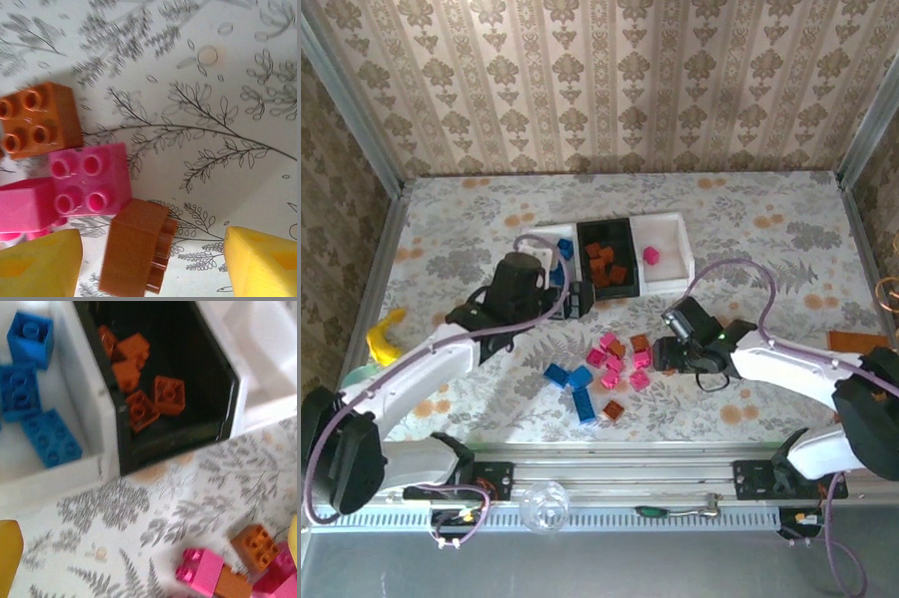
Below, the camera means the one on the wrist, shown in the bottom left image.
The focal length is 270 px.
How big is the gap between the gripper tips and the containers located at (x=82, y=467)? Answer in m. 0.123
